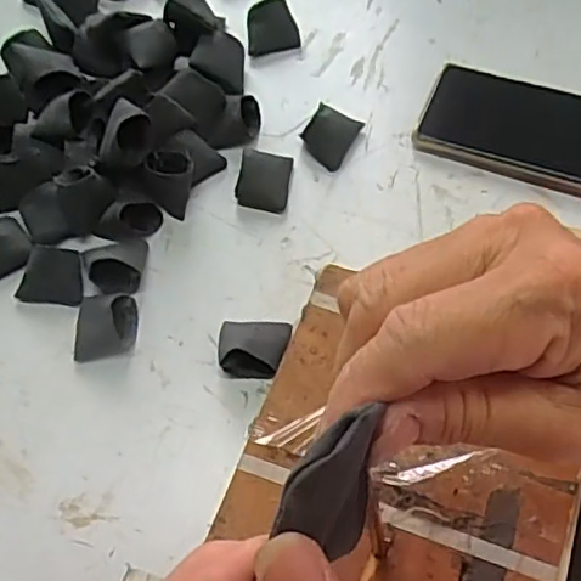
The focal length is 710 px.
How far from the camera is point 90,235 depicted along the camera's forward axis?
49.0 centimetres

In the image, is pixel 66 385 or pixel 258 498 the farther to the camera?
pixel 66 385

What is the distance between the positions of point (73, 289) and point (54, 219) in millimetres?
51

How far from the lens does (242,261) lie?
470 millimetres

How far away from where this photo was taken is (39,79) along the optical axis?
521 millimetres

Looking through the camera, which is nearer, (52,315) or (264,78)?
(52,315)

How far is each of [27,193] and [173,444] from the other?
203mm

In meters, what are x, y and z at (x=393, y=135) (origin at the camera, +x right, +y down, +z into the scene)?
(0.074, -0.111, 0.510)

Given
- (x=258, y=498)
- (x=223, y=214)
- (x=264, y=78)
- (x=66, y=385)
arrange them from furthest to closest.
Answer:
1. (x=264, y=78)
2. (x=223, y=214)
3. (x=66, y=385)
4. (x=258, y=498)

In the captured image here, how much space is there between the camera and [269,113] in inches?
20.70

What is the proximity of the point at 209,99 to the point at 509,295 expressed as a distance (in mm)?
390

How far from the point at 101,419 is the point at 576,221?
1.087ft

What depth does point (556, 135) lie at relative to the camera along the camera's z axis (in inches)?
20.37

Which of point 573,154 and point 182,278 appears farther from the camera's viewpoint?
point 573,154

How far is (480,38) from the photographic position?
0.539 meters

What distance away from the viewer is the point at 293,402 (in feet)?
1.338

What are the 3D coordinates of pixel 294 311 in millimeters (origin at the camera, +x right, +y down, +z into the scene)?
(3, 14, 448)

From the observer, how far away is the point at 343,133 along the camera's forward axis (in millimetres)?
505

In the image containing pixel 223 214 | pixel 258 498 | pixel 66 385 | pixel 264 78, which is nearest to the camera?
pixel 258 498

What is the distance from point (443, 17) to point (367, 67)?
0.079m

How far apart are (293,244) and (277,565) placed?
1.126 ft

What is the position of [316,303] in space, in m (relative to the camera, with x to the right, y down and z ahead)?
(0.016, 0.008, 0.439)

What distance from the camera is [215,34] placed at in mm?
527
